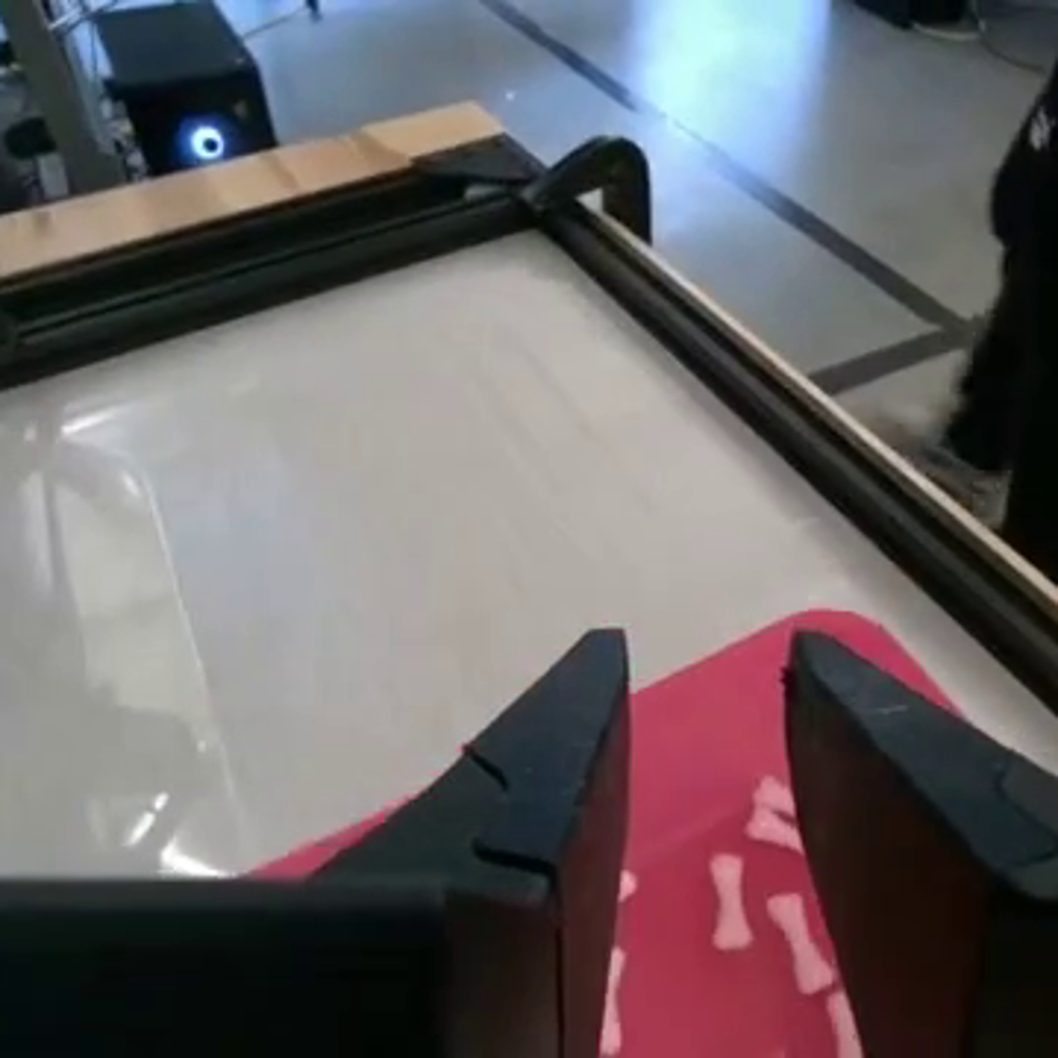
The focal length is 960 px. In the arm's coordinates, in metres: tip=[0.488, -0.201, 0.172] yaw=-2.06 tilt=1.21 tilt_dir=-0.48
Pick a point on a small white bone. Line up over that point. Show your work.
Small white bone: pixel (815, 974)
Spot straight below the gripper: below the image
Gap right in the image ≈ 0.029 m
Gap up in the image ≈ 0.036 m
Image right, in the arm's axes = (cos(yaw), sin(yaw)) = (cos(-2.06), sin(-2.06)) = (-0.470, -0.883)
Image up, in the arm's axes = (-sin(yaw), cos(yaw)) = (0.883, -0.470)
Move = gap right × image right + gap up × image up = 0.029 × (-0.470, -0.883) + 0.036 × (0.883, -0.470) = (0.018, -0.043) m
New position = tip + move = (0.488, -0.201) + (0.018, -0.043) = (0.506, -0.244) m
Distance to move = √(0.018² + (-0.043)²) = 0.047 m
Lined up before moving (within 0.02 m)? 0.047 ≥ 0.02, so no
